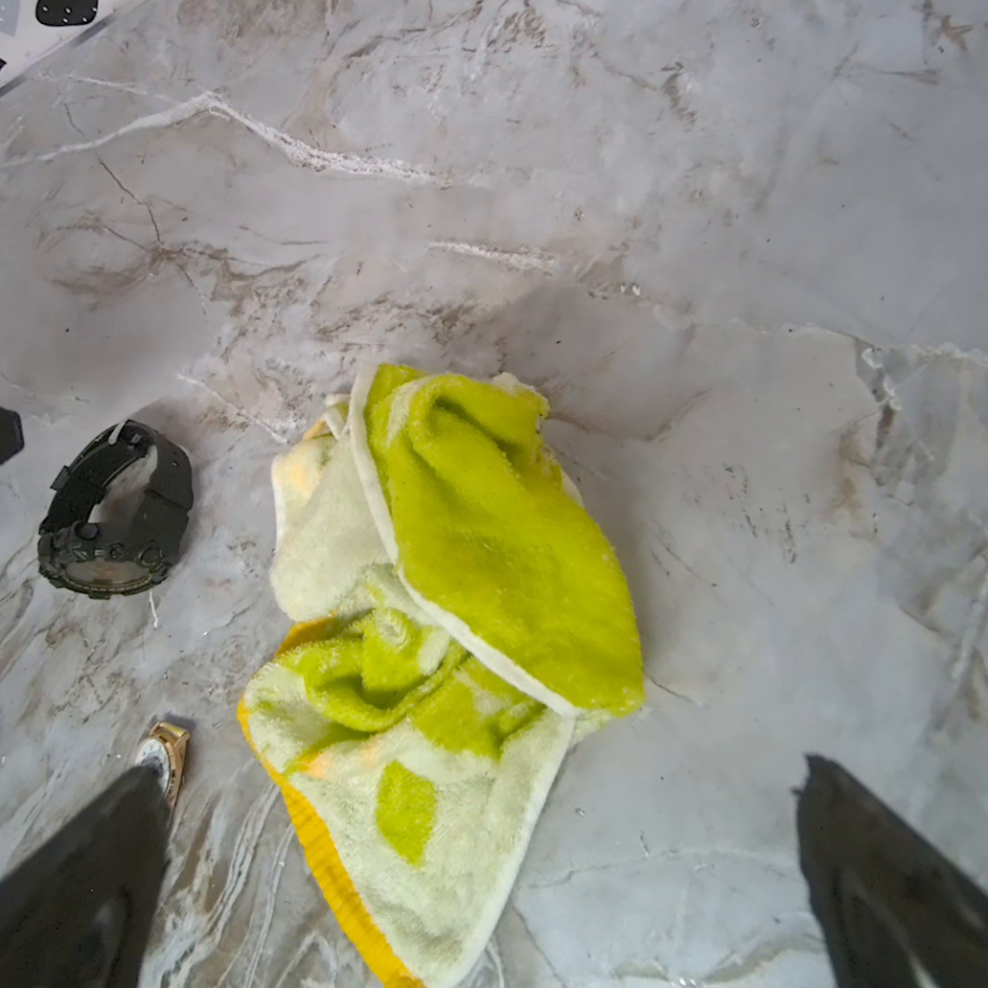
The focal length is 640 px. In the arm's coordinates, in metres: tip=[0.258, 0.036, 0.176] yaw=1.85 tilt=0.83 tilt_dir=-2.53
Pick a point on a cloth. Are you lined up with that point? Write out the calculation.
Cloth: at (457, 657)
Going straight down, the gripper lands at: (625, 718)
Offset right in the picture ≈ -0.062 m
Offset up in the picture ≈ 0.018 m
Picture right, in the arm's axes = (cos(yaw), sin(yaw)) = (cos(1.85), sin(1.85)) = (-0.276, 0.961)
Picture up, in the arm's axes = (-sin(yaw), cos(yaw)) = (-0.961, -0.276)
Move = offset right · picture right + offset up · picture up = -0.062 · (-0.276, 0.961) + 0.018 · (-0.961, -0.276) = (0.000, -0.065) m
Goal = tip + move = (0.258, 0.036) + (0.000, -0.065) = (0.258, -0.029) m
Distance to move = √(0.000² + (-0.065)²) = 0.065 m
Lined up (within 0.02 m)? 0.065 ≥ 0.02, so no
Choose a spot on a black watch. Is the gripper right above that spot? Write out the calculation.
Black watch: at (106, 562)
Going straight down, the gripper lands at: (625, 718)
Offset right in the picture ≈ -0.234 m
Offset up in the picture ≈ 0.056 m
Picture right, in the arm's axes = (cos(yaw), sin(yaw)) = (cos(1.85), sin(1.85)) = (-0.276, 0.961)
Picture up, in the arm's axes = (-sin(yaw), cos(yaw)) = (-0.961, -0.276)
Move = offset right · picture right + offset up · picture up = -0.234 · (-0.276, 0.961) + 0.056 · (-0.961, -0.276) = (0.011, -0.240) m
Goal = tip + move = (0.258, 0.036) + (0.011, -0.240) = (0.269, -0.204) m
Distance to move = √(0.011² + (-0.240)²) = 0.240 m
Lined up (within 0.02 m)? 0.240 ≥ 0.02, so no
